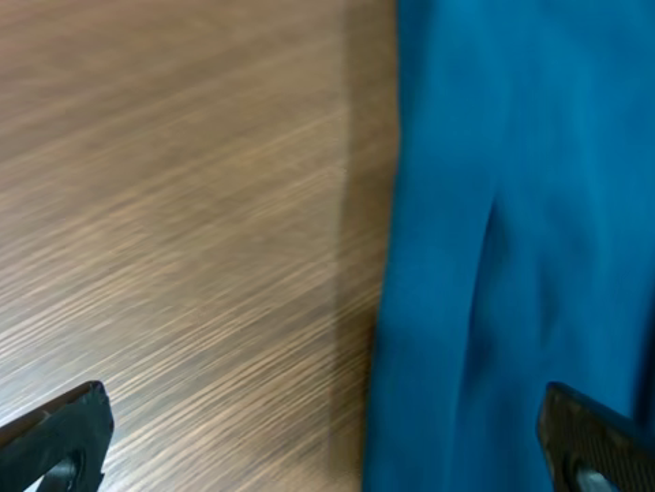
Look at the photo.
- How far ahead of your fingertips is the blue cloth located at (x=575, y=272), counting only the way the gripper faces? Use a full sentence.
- The gripper's remaining advance to be level with the blue cloth is 5.0 inches.
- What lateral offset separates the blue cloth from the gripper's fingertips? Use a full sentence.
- The left/right displacement of the blue cloth relative to the tool tip is 5.0 inches right.
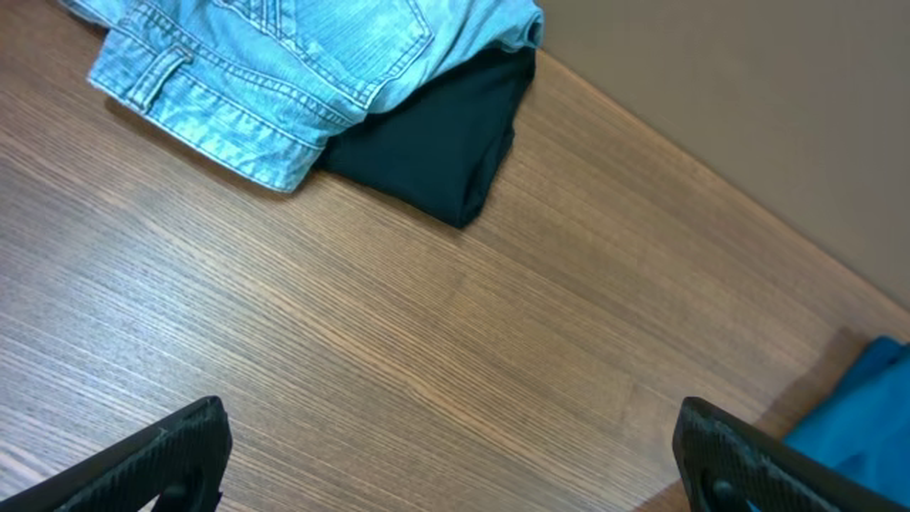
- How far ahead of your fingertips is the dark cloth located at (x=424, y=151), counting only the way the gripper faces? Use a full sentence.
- The gripper's remaining advance to be level with the dark cloth located at (x=424, y=151) is 10.6 inches.
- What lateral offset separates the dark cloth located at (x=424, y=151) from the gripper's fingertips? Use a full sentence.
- The left/right displacement of the dark cloth located at (x=424, y=151) relative to the tool tip is 0.9 inches left.
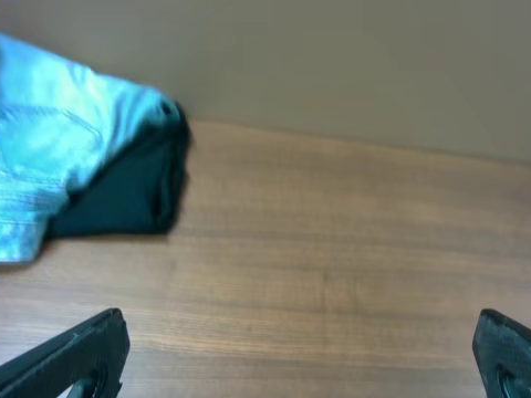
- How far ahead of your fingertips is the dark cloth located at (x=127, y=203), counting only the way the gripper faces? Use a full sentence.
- The gripper's remaining advance to be level with the dark cloth located at (x=127, y=203) is 11.0 inches.
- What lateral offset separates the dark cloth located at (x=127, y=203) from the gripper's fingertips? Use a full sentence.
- The left/right displacement of the dark cloth located at (x=127, y=203) relative to the tool tip is 7.6 inches left.
